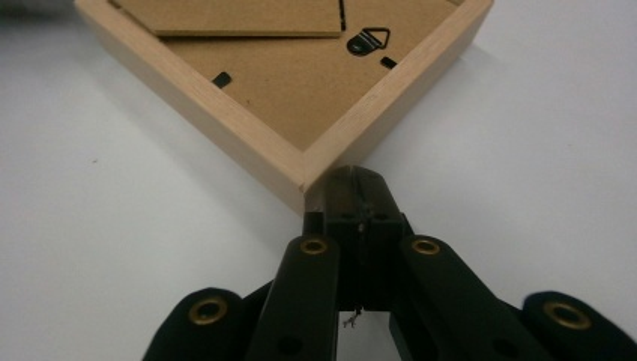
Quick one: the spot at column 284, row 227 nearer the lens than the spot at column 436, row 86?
Yep
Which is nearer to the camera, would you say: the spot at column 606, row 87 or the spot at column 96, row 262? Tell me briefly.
Pretty sure it's the spot at column 96, row 262.
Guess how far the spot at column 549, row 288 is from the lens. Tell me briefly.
Around 0.110 m.
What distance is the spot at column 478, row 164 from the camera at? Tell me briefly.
Somewhere near 0.132 m.
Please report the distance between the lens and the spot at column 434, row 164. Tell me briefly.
I'd estimate 0.132 m.
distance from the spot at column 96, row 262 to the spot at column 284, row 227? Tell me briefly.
Approximately 0.064 m.
